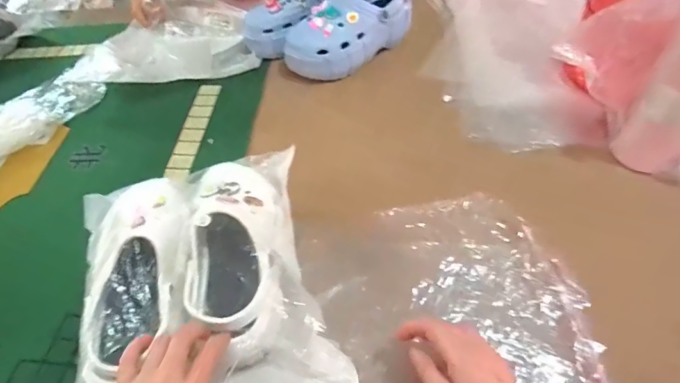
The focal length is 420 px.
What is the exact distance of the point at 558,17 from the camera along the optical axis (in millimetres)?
787

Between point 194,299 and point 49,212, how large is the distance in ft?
1.181

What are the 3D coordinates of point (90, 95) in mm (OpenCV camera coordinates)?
(-454, -174, 750)

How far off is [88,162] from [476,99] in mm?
622

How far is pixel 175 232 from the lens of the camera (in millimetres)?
429

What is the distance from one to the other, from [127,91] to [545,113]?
0.723 m

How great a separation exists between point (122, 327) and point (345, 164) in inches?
14.01

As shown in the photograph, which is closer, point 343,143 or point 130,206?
point 130,206

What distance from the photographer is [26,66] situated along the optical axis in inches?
33.78

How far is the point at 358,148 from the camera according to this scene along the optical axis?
24.57 inches

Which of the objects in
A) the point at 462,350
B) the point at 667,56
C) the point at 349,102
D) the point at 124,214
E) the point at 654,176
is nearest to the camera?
the point at 462,350

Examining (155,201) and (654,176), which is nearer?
(155,201)

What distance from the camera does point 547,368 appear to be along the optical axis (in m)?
0.421

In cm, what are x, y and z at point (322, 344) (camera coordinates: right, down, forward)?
(-1.7, 14.2, 38.3)

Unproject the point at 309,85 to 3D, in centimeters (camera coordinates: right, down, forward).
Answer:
(-5.6, -18.5, 74.8)

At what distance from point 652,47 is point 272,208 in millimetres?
470

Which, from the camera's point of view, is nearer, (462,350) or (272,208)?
(462,350)

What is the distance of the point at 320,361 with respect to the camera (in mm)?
378

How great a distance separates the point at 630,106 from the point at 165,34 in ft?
2.639

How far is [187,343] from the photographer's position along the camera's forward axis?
1.144 ft

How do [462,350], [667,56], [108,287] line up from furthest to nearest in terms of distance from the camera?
1. [667,56]
2. [108,287]
3. [462,350]

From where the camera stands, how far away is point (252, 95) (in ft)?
2.442

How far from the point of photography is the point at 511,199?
0.558 meters
